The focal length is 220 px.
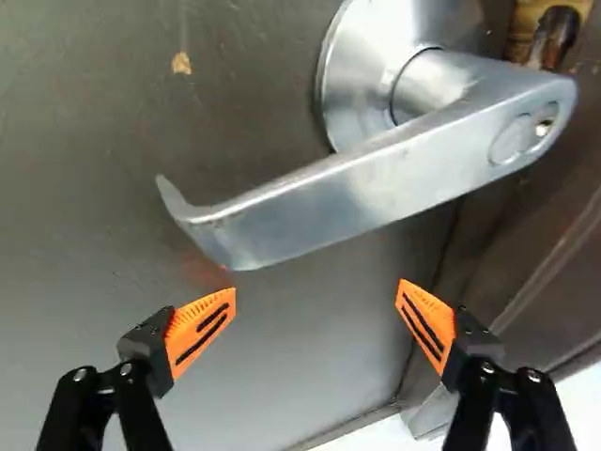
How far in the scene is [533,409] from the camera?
0.085 m

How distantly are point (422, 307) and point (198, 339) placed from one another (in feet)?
0.478

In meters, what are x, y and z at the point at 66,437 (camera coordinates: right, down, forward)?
(-0.086, 0.072, 0.074)

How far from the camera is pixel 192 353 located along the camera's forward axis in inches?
5.38

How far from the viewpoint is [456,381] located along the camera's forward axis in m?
0.111

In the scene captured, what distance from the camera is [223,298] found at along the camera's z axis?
168 mm

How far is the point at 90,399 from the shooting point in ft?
0.295

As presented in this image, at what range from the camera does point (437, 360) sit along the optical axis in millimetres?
127

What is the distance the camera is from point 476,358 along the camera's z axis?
11.0cm

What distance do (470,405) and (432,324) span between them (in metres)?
0.048

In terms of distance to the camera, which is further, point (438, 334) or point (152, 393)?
point (438, 334)

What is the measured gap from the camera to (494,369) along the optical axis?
4.02 inches

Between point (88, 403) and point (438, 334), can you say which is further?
point (438, 334)

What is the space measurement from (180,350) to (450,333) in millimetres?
148

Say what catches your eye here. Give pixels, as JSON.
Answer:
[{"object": "small tan chip", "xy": [182, 63]}]

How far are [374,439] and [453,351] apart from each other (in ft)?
2.954

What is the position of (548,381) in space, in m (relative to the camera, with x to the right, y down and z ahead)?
(0.106, 0.065, 0.094)
